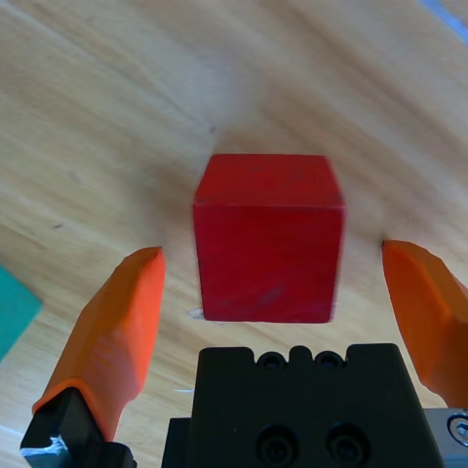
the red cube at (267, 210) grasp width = 3.8 cm
